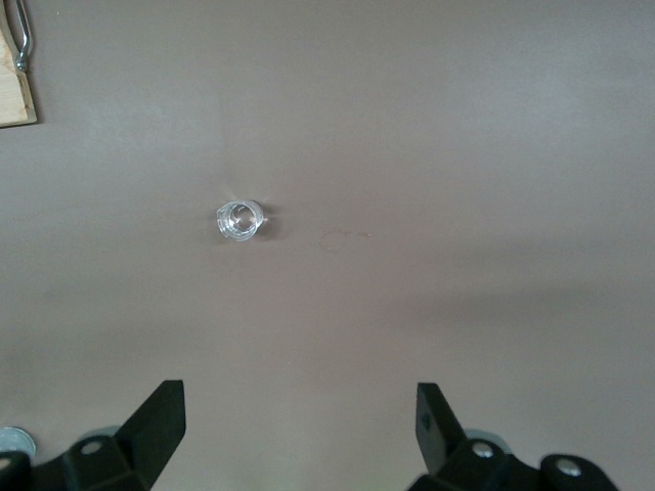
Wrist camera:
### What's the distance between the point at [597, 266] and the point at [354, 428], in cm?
Approximately 42.5 centimeters.

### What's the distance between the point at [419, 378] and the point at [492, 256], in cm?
Approximately 21.0 centimeters.

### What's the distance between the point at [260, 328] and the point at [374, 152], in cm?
Approximately 29.4 centimeters.

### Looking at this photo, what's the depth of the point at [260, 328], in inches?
Approximately 22.6 inches.

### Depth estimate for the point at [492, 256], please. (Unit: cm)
Approximately 55.1 centimeters.

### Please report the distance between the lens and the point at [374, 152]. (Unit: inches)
Approximately 20.6 inches.

